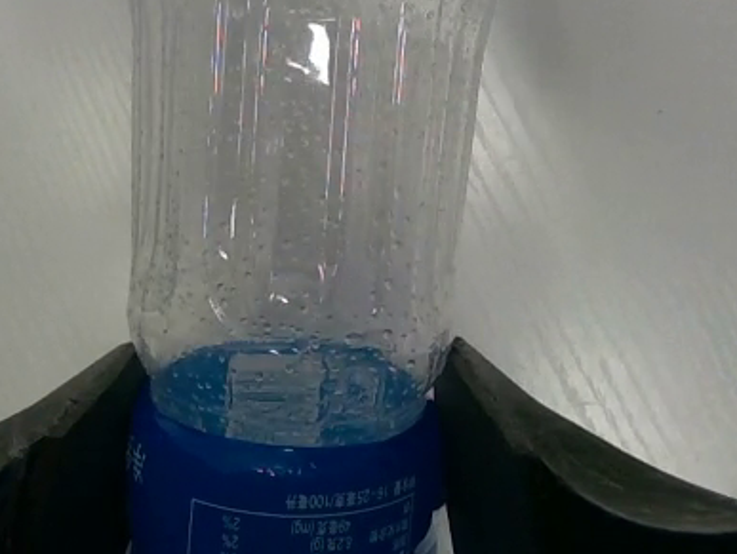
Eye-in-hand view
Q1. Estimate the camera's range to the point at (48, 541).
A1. approx. 0.088 m

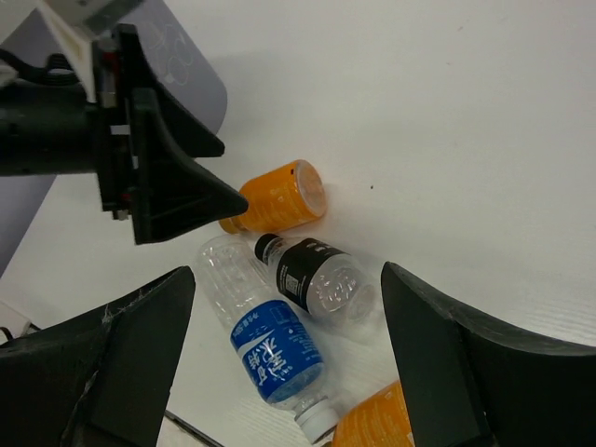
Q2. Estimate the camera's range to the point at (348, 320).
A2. approx. 0.301 m

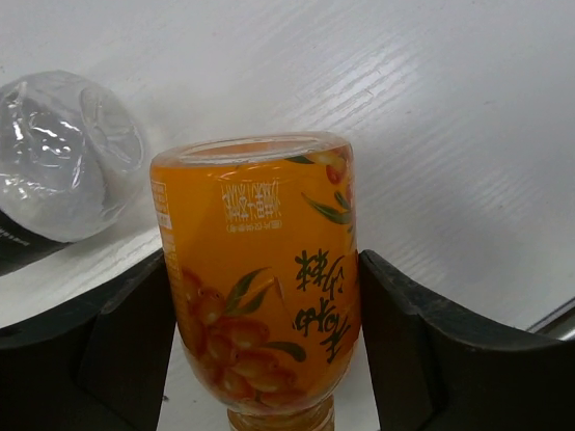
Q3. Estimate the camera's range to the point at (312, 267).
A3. approx. 0.110 m

